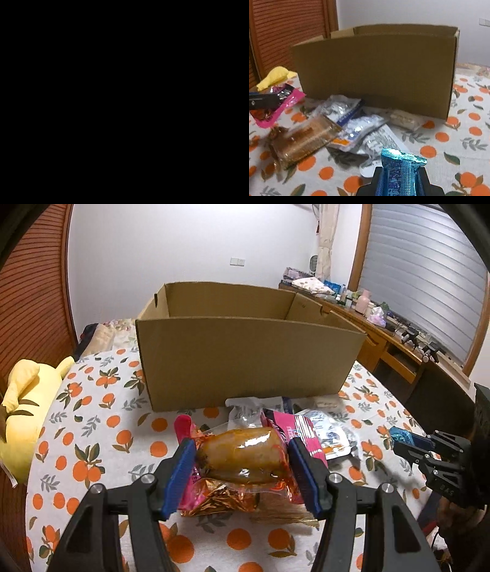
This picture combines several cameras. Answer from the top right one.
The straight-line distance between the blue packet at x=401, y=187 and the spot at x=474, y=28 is two hundred thirteen centimetres.
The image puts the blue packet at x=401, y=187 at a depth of nine centimetres.
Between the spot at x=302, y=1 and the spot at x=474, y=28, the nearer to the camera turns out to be the spot at x=302, y=1.
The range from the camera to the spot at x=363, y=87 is twenty-seven centimetres.
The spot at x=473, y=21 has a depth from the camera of one hundred fifty-seven centimetres.
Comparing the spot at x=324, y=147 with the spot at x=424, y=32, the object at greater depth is the spot at x=424, y=32.
